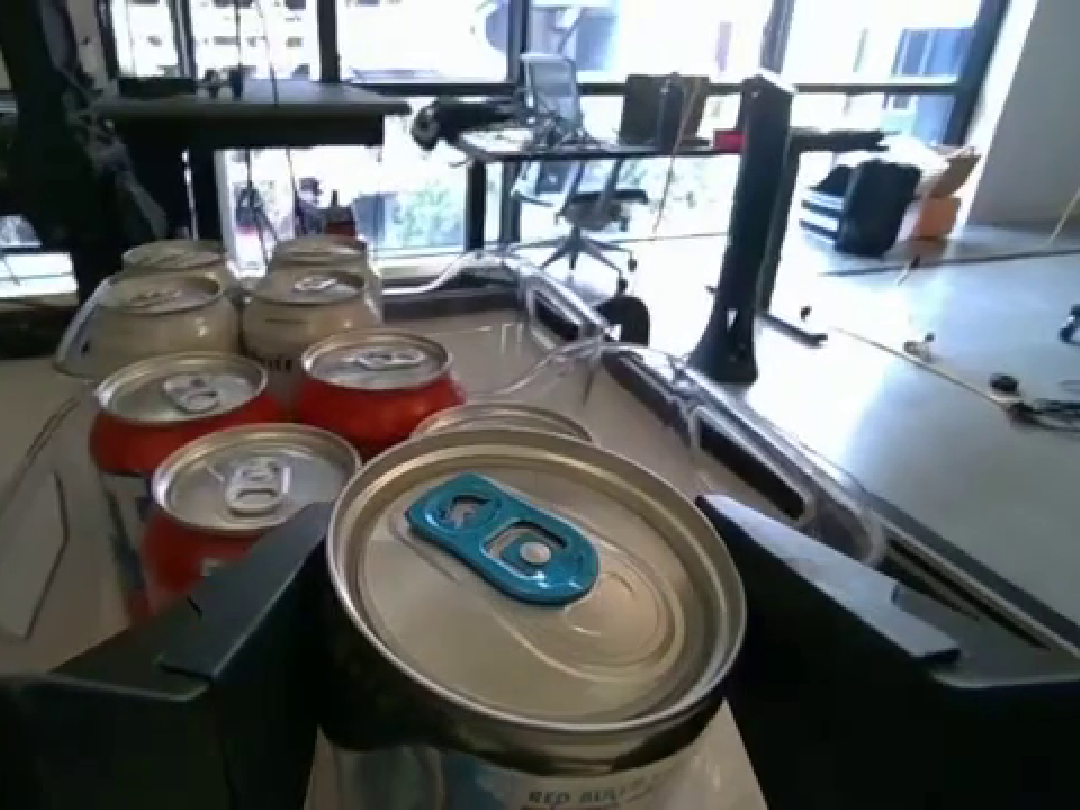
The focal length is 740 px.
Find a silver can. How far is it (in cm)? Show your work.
Pixel: (536, 574)
Endpoints: (345, 619), (743, 619)
Apparent span = 743 - 345 = 398 px
Actual span: about 4.4 cm
Depth = focal length * actual span / apparent span = 740 * 4.4 / 398 = 8.2 cm
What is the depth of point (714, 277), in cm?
346.2
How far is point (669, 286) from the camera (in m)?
3.459
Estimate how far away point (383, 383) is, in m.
0.253
